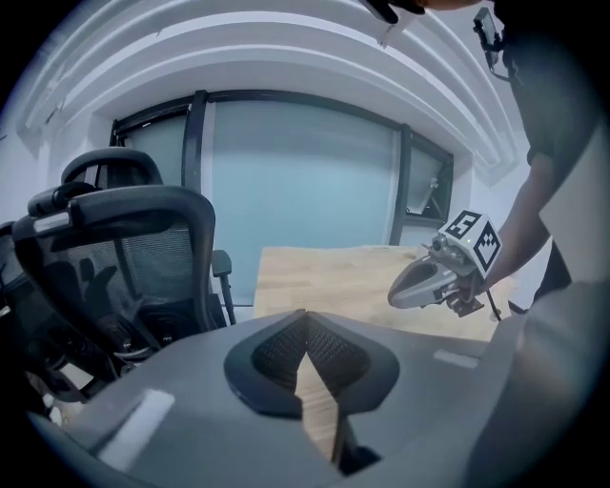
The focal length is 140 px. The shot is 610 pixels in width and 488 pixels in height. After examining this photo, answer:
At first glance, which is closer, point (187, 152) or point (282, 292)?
point (282, 292)

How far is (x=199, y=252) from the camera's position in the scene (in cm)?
23.2

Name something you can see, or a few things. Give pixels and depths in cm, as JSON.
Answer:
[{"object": "table", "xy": [334, 273], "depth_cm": 52.2}]

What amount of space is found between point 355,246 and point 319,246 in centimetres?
37.3

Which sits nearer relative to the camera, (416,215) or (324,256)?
(324,256)

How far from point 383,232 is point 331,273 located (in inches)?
46.50

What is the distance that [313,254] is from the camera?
70.5cm

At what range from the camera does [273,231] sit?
3.715 ft

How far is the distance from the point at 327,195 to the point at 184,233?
3.597 ft

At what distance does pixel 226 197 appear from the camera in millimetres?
970

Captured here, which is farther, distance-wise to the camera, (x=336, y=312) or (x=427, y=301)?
(x=336, y=312)

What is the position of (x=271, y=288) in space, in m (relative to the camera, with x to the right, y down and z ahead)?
(-0.103, 0.137, 0.405)

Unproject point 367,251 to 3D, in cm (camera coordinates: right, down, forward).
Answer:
(35.7, 5.4, 79.9)

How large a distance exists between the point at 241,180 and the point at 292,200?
1.354 feet

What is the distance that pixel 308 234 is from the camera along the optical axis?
1.219 m

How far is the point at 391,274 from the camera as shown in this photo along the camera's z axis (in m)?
0.523

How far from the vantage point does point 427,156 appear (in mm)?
1345

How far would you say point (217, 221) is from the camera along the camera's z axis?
3.282 ft
